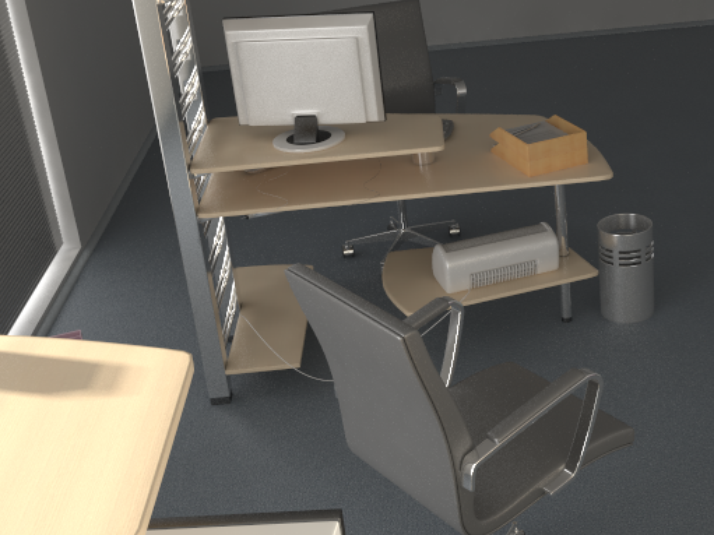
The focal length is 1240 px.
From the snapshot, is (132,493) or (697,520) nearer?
(132,493)

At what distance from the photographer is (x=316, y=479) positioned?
3.98m

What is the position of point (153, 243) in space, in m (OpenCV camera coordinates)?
(-0.95, -0.11, 5.93)

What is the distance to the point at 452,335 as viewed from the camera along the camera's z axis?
3.32 metres

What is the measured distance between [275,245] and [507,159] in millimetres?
1736

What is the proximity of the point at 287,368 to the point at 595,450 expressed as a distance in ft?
5.38

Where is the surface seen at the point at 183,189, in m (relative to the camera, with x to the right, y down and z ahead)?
(-0.56, -0.26, 4.14)

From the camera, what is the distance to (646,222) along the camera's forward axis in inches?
182

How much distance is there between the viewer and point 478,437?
311cm

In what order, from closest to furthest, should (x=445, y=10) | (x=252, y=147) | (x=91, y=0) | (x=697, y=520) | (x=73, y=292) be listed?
(x=697, y=520) < (x=252, y=147) < (x=73, y=292) < (x=91, y=0) < (x=445, y=10)

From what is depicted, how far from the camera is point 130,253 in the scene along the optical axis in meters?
5.85

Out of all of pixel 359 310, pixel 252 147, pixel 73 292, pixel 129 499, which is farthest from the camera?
pixel 73 292

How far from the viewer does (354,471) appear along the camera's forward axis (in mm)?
3990

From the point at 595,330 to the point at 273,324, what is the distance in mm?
1215

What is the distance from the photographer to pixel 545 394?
9.18 feet

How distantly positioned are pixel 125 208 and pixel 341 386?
11.7 feet

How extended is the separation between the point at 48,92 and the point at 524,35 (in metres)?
3.94

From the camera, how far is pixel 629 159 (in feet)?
20.4

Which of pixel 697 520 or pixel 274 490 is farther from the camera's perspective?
pixel 274 490

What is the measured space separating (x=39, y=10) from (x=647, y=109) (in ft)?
10.9

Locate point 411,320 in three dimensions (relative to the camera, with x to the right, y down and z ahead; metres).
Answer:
(0.14, 0.14, 3.22)

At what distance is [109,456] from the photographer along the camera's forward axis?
1453 mm

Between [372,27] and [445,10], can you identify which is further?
[445,10]
